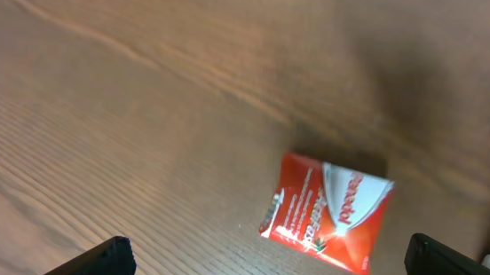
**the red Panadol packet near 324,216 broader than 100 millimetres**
Nope

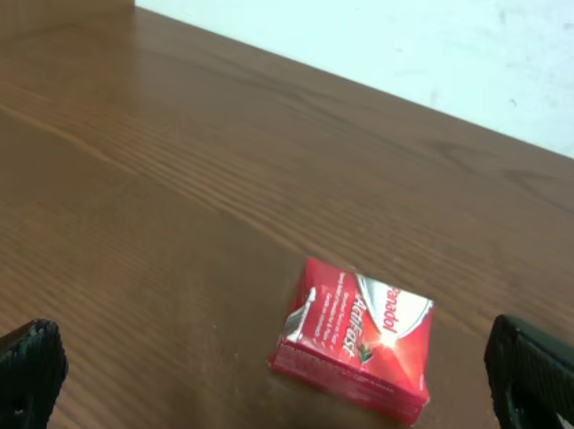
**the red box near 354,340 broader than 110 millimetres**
Nope

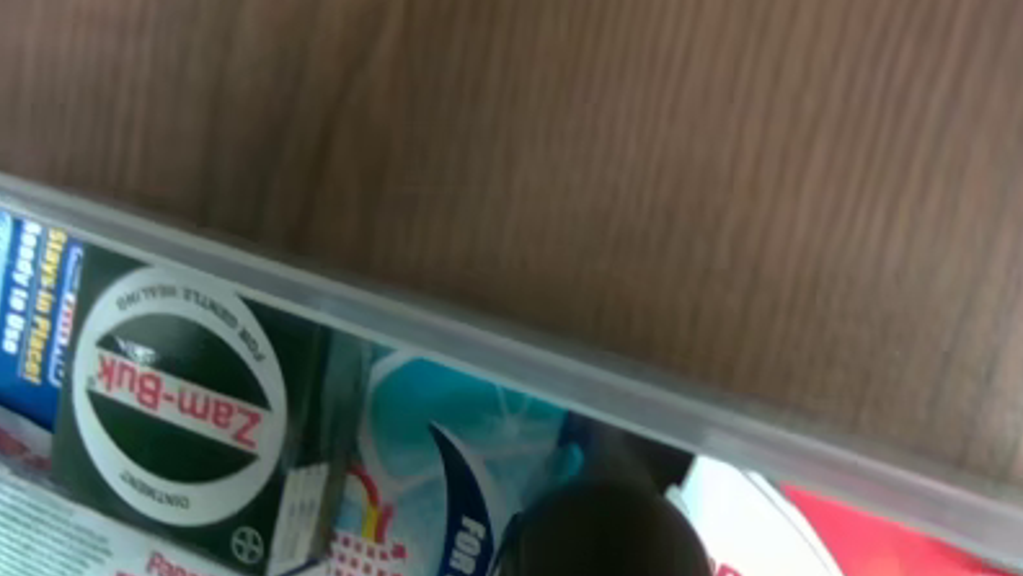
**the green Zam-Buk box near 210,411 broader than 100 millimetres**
Nope

